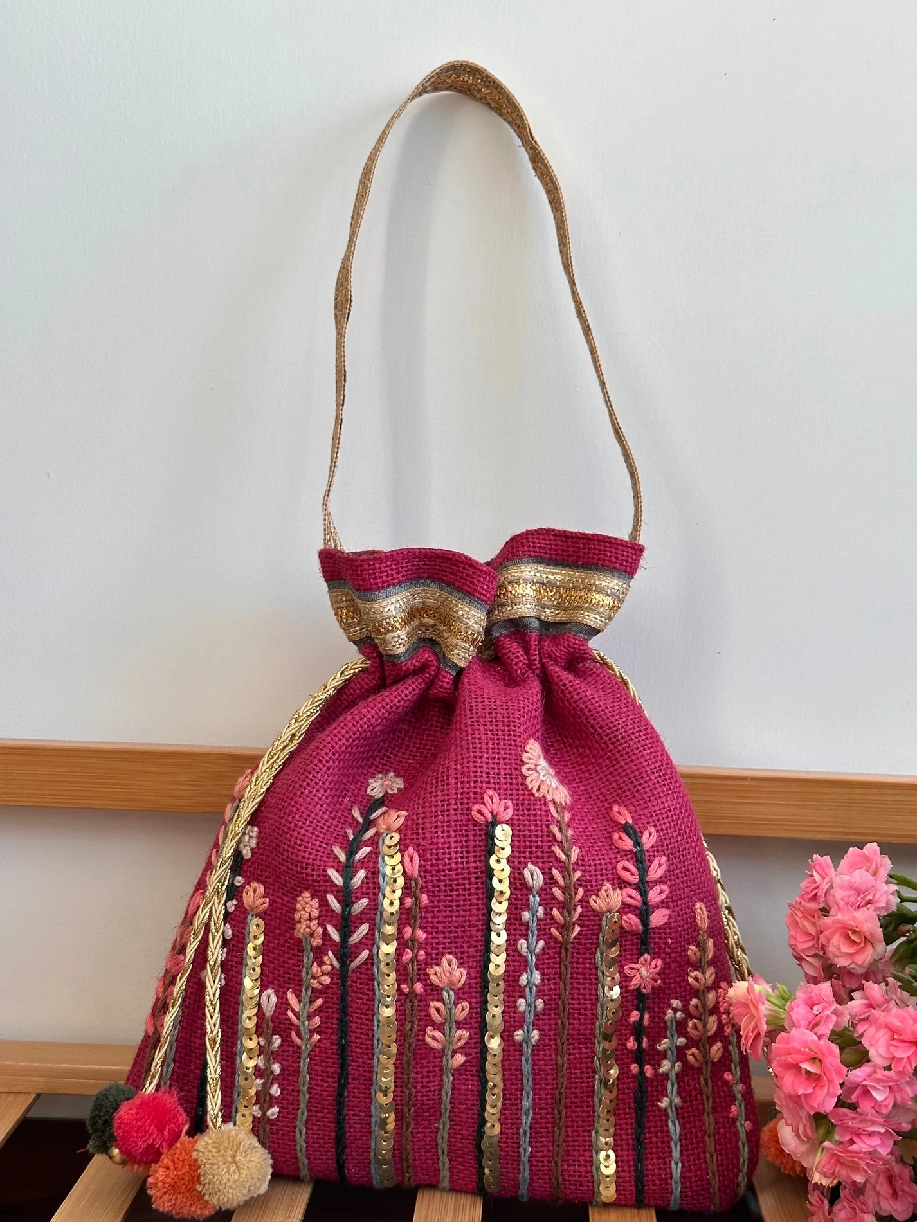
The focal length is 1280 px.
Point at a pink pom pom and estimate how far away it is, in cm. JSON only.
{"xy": [149, 1125], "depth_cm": 45.1}
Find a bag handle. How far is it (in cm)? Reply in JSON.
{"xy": [549, 181], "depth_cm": 53.1}
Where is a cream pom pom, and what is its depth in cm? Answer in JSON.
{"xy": [231, 1166], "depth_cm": 44.4}
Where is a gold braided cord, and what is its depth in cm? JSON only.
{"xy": [220, 881], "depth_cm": 48.5}
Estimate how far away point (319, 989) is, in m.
0.470
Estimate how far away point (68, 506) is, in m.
0.578
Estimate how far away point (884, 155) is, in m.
0.542
